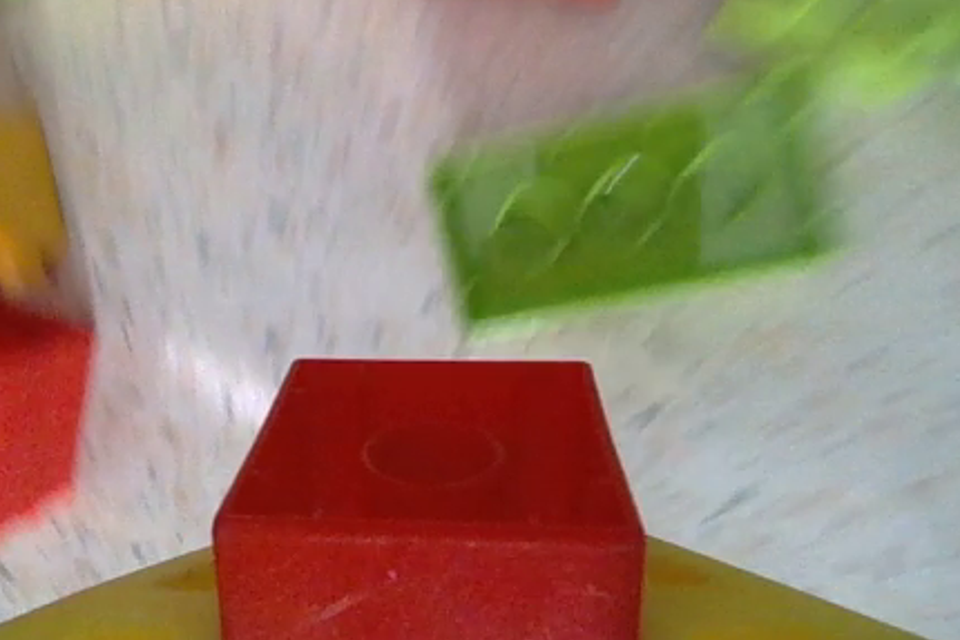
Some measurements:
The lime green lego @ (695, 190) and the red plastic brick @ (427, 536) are 101 millimeters apart.
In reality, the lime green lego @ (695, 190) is 29 millimeters wide.
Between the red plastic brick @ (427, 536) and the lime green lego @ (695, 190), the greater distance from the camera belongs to the lime green lego.
